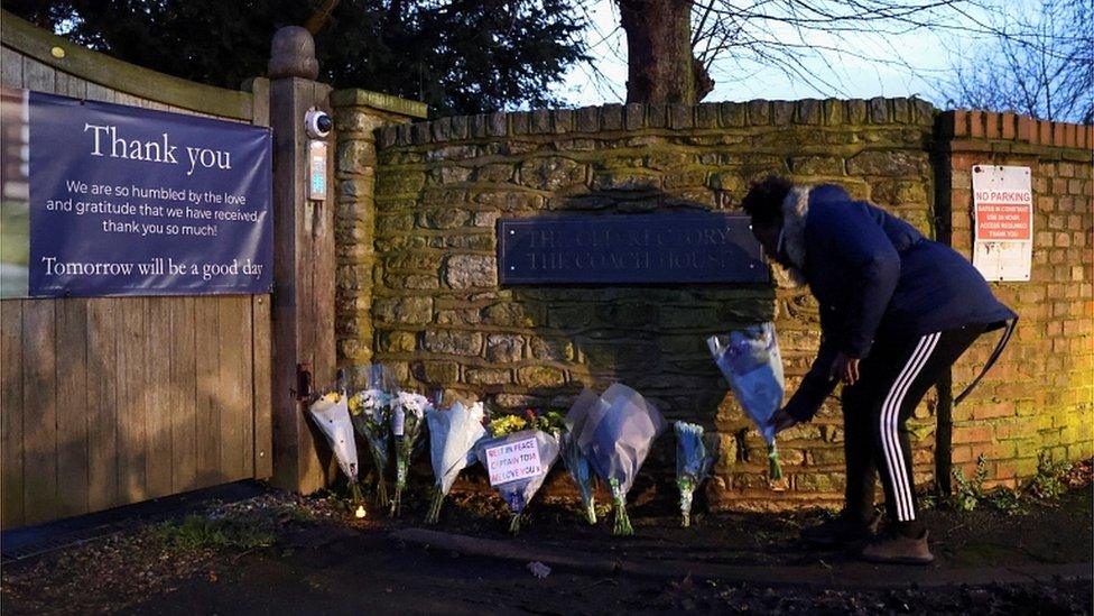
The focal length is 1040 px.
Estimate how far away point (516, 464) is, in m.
5.129
